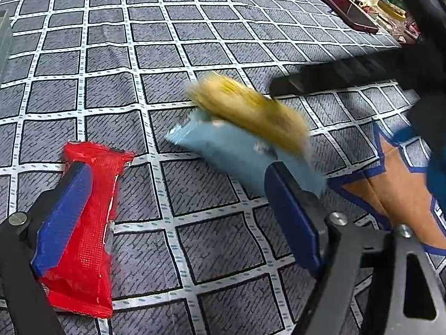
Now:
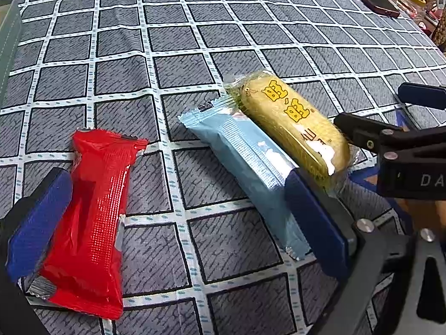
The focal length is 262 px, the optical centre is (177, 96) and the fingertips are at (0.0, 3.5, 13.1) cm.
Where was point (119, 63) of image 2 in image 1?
[108, 79]
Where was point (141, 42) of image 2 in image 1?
[128, 59]
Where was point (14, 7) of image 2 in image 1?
[6, 19]
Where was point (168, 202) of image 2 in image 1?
[157, 210]
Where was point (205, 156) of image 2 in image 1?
[191, 167]
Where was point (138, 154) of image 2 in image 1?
[126, 165]
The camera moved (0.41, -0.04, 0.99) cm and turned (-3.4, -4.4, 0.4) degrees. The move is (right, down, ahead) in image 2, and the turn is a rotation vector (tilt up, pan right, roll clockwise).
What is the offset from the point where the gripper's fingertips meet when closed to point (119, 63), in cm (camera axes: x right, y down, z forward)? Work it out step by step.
Match in image 1: (108, 79)
Lens distortion: too large to triangulate
Estimated depth ~ 18.0 cm
Right of the camera = (x - centre x) * depth / focal length = (119 - 177) * 18.0 / 262 = -4.0 cm
Down from the camera = (y - centre y) * depth / focal length = (63 - 96) * 18.0 / 262 = -2.3 cm
From the fingertips = (right, down, depth) - fingertips = (-4.0, -2.3, 18.0) - (0.0, 3.5, 13.1) = (-4.0, -5.8, 4.9) cm
Is that point where the fingertips would close? no
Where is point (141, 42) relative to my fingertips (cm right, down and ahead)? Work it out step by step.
Match in image 1: (128, 59)
Lens distortion: small
With the camera's turn undone = (128, 59) rotated by (3.4, 4.4, -0.4) degrees = (148, 44)
Disparity in x = 148 - 141 = 7 px, too small to triangulate
Estimated depth ~ 19.8 cm
Right of the camera = (x - centre x) * depth / focal length = (141 - 177) * 19.8 / 262 = -2.7 cm
Down from the camera = (y - centre y) * depth / focal length = (42 - 96) * 19.8 / 262 = -4.1 cm
From the fingertips = (right, down, depth) - fingertips = (-2.7, -4.1, 19.8) - (0.0, 3.5, 13.1) = (-2.7, -7.6, 6.7) cm
Is that point where the fingertips would close? no
